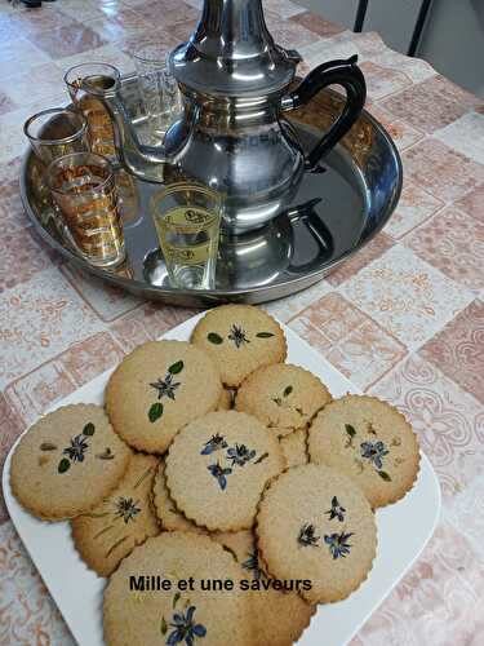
### What's the distance between the round cookie located at x=316, y=531 and the cookie with green leaf located at x=119, y=518? Round it. Use a full sentence.
The distance of the round cookie located at x=316, y=531 from the cookie with green leaf located at x=119, y=518 is about 11 centimeters.

### Looking at this picture, how long is the cookie with green leaf located at x=119, y=518? Round it. Use a full sentence.
The estimate for the length of the cookie with green leaf located at x=119, y=518 is 7 centimeters.

### how long the glass of tea located at x=89, y=206 is? Round it. Use a full sentence.
The longest side of the glass of tea located at x=89, y=206 is approximately 9 centimeters.

### What distance separates the glass of tea located at x=89, y=206 from the camera? Round it. Use a full sentence.
From where the picture was taken, the glass of tea located at x=89, y=206 is about 55 centimeters away.

